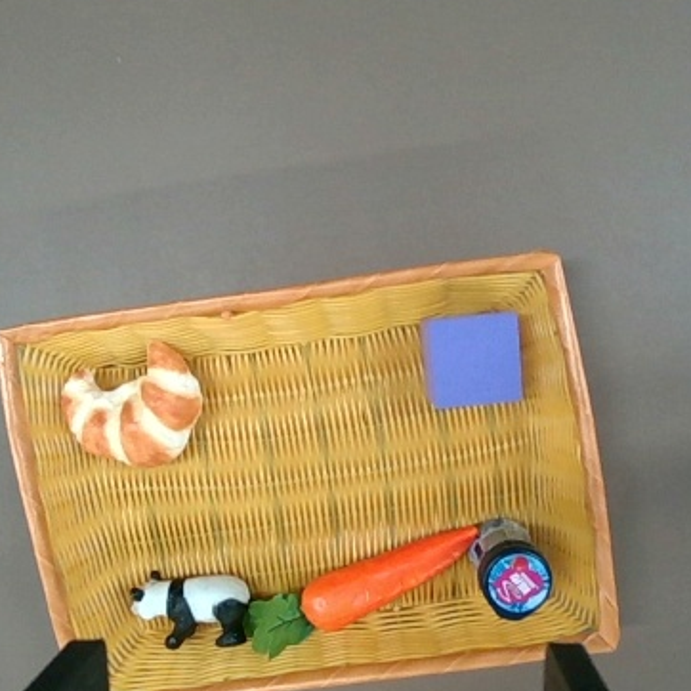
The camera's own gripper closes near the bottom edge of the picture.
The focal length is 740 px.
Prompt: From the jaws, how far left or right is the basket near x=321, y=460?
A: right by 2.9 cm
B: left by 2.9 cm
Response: B

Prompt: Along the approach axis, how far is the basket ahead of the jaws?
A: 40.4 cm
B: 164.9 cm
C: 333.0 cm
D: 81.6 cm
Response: A

